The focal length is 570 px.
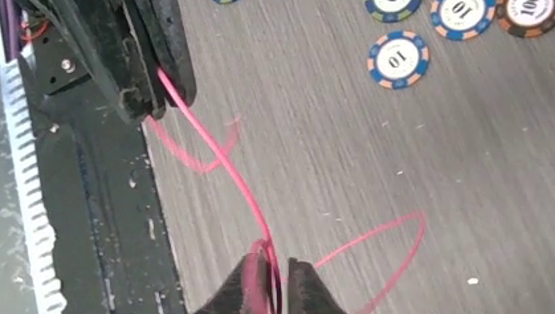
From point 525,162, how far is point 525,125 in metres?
0.023

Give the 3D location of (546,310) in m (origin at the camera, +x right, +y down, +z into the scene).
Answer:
(0.152, 0.087, 0.314)

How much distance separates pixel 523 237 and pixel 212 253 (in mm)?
205

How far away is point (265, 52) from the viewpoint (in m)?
0.428

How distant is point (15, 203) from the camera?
1.583 feet

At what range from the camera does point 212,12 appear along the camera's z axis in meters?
0.455

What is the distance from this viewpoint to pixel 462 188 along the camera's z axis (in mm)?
349

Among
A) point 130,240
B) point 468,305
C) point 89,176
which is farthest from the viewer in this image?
point 89,176

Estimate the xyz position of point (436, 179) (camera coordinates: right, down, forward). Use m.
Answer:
(0.099, 0.014, 0.357)

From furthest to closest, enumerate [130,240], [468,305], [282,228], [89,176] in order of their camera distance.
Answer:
1. [89,176]
2. [130,240]
3. [282,228]
4. [468,305]

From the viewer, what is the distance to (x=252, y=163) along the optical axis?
16.11 inches

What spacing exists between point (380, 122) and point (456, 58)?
6.2 cm

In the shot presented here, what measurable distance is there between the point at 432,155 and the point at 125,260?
23.7 cm

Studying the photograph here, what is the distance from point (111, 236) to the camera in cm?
44.0

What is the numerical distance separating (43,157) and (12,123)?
52 mm

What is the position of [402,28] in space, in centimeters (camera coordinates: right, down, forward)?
(8.4, -8.6, 39.1)

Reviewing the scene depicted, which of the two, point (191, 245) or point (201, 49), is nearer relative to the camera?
point (191, 245)

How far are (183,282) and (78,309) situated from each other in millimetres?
92

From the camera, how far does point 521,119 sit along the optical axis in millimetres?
346

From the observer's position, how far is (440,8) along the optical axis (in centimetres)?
38.2

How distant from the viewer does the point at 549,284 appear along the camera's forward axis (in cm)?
31.8

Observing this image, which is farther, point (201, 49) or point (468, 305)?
point (201, 49)

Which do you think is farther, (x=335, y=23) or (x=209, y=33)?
(x=209, y=33)
